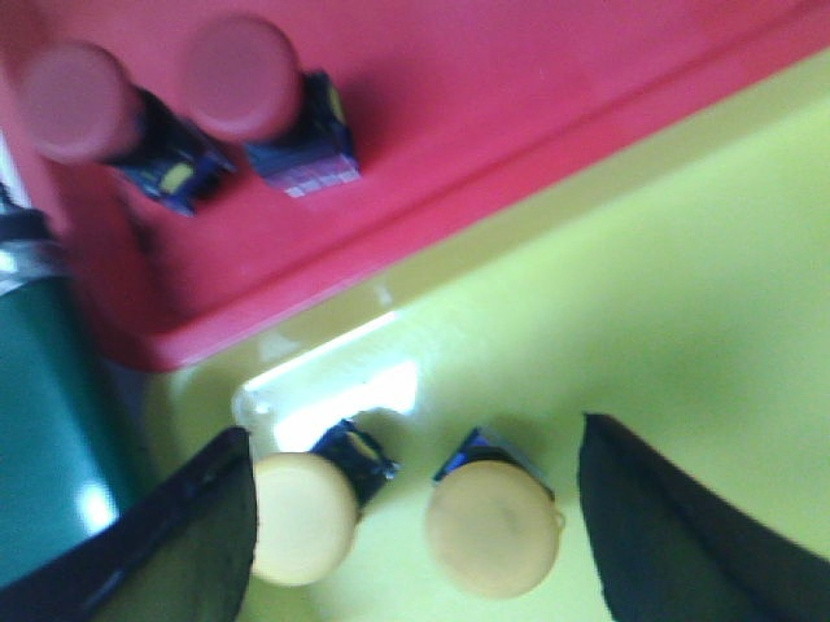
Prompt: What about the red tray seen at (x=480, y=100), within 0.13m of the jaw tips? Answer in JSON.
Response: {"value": false}

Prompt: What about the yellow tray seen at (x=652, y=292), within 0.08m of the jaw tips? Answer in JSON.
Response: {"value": false}

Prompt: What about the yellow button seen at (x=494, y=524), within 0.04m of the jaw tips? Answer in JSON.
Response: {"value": false}

